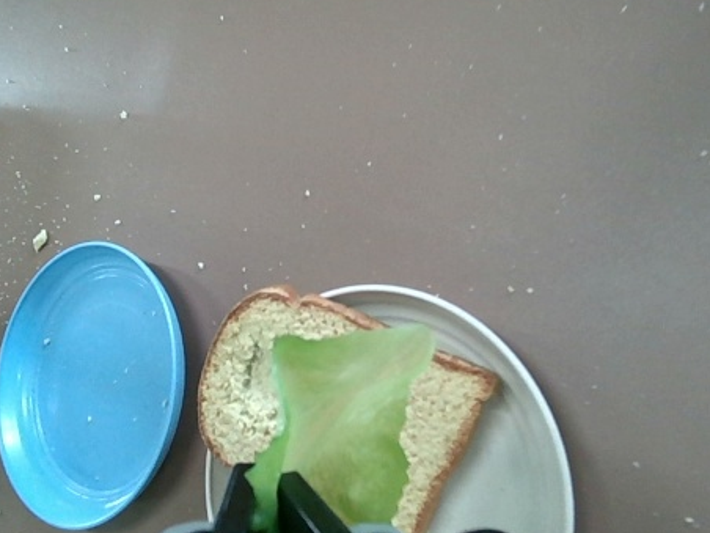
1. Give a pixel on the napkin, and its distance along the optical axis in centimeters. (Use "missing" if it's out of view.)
missing
2. Depth estimate for the lettuce leaf, please. Use centimeters. (Use "missing" if it's out of view.)
16.2 cm from the camera.
3. farther from camera: the spot at pixel [358, 16] or the spot at pixel [57, 409]?
The spot at pixel [57, 409], by depth.
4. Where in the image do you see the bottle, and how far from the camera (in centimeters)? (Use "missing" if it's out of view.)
missing
